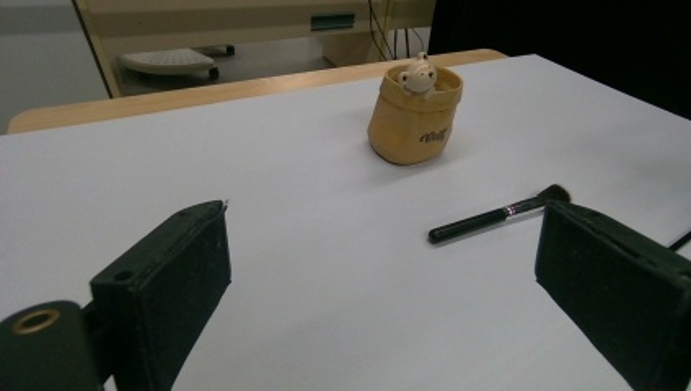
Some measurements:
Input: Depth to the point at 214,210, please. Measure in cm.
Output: 8.7
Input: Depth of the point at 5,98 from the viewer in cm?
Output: 108.5
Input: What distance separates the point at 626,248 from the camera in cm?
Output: 6.9
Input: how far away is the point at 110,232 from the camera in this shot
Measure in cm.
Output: 26.1
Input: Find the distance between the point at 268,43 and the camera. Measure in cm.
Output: 231.9
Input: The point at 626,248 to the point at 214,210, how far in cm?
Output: 9.0
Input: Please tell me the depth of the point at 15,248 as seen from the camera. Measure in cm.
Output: 24.4
